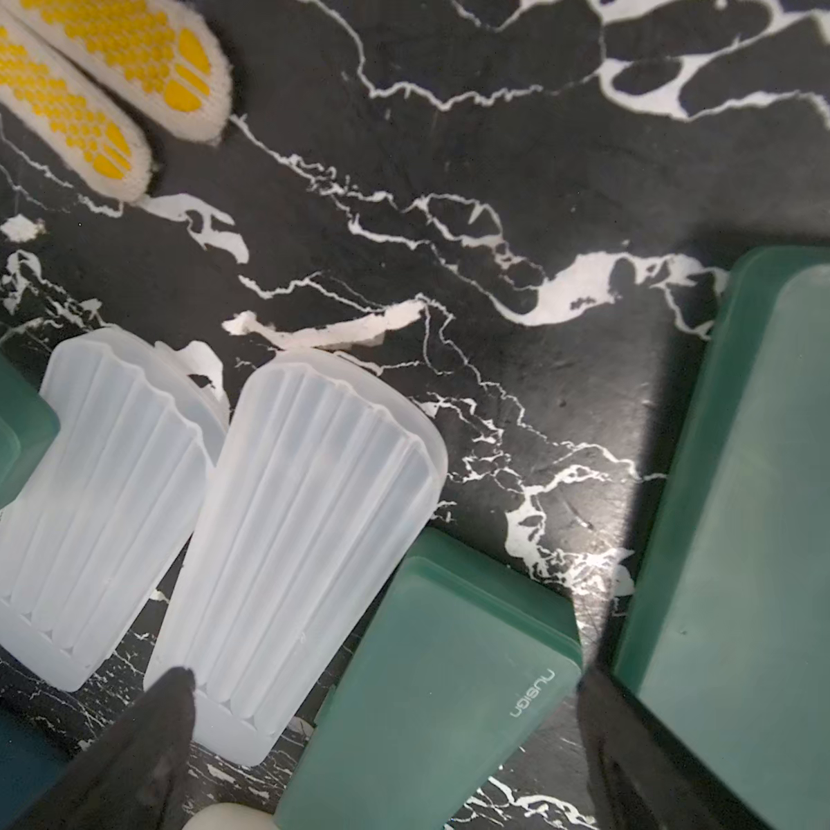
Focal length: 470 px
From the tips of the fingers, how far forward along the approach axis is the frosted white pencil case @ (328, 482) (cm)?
Approx. 8 cm.
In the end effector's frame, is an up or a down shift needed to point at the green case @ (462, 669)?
Down.
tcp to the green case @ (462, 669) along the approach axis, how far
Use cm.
Approx. 5 cm.
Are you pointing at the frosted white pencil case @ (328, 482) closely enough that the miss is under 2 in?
Yes.
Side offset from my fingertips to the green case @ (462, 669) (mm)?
25 mm to the right.
